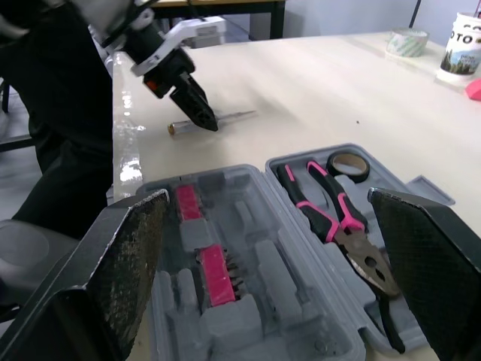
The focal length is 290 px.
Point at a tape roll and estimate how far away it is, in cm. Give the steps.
Location: (408, 41)
Opposite edges: (390, 39), (425, 46)
Size in the image = sqrt((425 - 390)^2 + (46 - 39)^2) = 36 px
Real size: about 7.0 cm
Depth = focal length * real size / size in the image = 290 * 7.0 / 36 = 56.4 cm
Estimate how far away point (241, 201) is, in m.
0.274
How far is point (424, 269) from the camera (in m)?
0.072
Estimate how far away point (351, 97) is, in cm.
46.1
